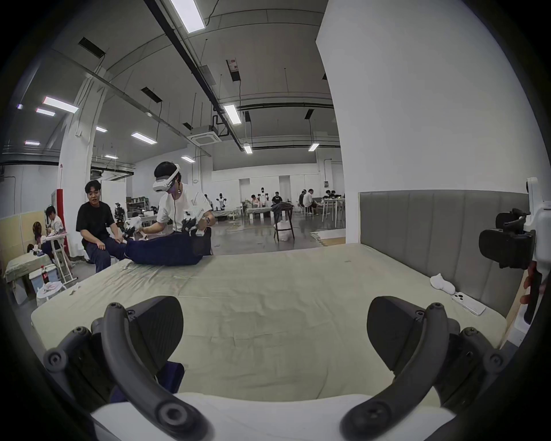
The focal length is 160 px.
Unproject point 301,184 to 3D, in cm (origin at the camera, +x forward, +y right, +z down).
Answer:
(791.5, 125.8, -180.5)

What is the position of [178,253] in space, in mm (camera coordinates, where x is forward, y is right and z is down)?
(879, -601, 202)

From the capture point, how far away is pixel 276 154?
8.062 meters

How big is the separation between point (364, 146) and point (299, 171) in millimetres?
7087

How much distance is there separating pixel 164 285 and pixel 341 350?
776 millimetres

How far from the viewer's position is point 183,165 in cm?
785.9

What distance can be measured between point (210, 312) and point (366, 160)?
1.381m

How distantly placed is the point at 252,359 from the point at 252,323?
0.445ft

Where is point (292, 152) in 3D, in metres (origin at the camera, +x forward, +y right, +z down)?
(8.097, 0.883, -3.641)

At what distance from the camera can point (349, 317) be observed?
0.409 metres

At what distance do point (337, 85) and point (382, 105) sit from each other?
824 millimetres

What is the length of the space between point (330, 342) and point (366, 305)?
8.00 inches

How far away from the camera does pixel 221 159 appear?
25.755 feet

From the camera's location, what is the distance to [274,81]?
4.479 metres

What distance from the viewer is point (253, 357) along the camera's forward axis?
11.89 inches

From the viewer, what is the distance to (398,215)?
710 mm

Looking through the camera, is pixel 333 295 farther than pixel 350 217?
No

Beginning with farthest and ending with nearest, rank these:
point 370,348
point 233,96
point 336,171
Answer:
1. point 336,171
2. point 233,96
3. point 370,348

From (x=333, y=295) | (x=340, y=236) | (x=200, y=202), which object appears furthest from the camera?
(x=340, y=236)

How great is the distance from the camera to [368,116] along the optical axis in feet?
3.134

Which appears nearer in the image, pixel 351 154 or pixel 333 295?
pixel 333 295

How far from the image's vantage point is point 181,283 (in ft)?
2.200

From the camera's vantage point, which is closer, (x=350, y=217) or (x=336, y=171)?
(x=350, y=217)
